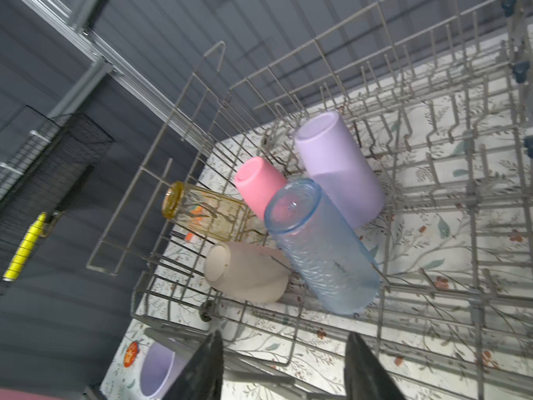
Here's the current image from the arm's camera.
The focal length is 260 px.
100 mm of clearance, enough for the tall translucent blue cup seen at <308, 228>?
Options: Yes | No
Yes
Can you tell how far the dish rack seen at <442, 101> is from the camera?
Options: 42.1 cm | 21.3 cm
42.1 cm
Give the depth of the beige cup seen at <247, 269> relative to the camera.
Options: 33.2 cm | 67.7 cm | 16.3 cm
33.2 cm
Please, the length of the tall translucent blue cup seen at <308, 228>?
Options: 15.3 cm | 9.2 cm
15.3 cm
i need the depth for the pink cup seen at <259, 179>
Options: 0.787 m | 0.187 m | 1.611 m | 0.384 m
0.384 m
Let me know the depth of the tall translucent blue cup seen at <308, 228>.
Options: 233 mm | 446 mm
233 mm
